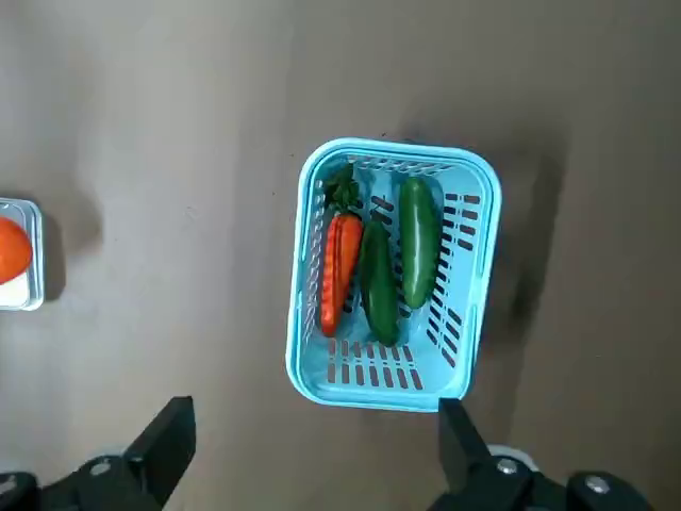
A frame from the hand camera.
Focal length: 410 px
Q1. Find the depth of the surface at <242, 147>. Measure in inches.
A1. Around 21.1 in.

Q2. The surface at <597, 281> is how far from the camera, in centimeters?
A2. Roughly 57.7 cm.

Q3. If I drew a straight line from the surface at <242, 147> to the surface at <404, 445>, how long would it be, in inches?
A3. Estimated: 19.2 in.

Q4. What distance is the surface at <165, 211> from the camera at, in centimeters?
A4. The surface at <165, 211> sits about 54.8 cm away.

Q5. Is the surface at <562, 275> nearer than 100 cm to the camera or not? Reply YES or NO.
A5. YES.

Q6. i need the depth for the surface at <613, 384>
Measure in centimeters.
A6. Somewhere near 60.6 cm.

